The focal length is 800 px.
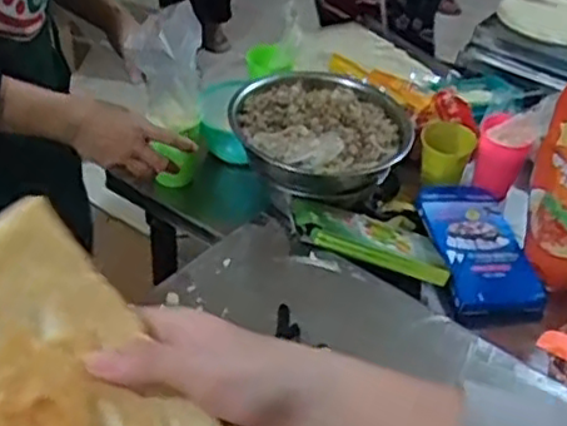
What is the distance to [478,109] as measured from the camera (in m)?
1.21

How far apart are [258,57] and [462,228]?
403 mm

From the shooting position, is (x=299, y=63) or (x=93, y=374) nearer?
(x=93, y=374)

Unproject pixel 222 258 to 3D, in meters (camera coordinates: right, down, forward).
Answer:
(-0.070, 0.052, 0.906)

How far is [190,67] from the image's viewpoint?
96.6cm

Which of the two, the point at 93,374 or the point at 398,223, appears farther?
the point at 398,223

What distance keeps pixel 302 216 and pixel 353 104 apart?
0.706ft

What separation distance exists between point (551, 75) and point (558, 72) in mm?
19

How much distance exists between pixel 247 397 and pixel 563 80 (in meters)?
1.12

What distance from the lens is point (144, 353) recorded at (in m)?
0.38

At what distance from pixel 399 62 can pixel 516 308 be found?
570 millimetres

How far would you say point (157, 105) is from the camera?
40.76 inches

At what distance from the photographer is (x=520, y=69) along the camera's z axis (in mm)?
1380

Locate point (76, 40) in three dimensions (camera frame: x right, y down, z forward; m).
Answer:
(-0.635, -0.528, 2.487)

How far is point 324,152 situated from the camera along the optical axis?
3.290 ft

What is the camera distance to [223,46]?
2717mm

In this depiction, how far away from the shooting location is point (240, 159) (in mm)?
1146

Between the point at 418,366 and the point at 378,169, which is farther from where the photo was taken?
the point at 378,169

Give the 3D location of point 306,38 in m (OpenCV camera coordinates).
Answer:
(0.035, -0.268, 1.237)

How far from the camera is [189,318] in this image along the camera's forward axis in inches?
16.07

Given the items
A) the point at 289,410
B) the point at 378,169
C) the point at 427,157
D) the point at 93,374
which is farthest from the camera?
the point at 427,157

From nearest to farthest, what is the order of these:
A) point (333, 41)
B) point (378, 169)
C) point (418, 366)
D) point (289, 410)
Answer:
1. point (289, 410)
2. point (418, 366)
3. point (378, 169)
4. point (333, 41)

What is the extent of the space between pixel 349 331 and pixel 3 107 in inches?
17.87
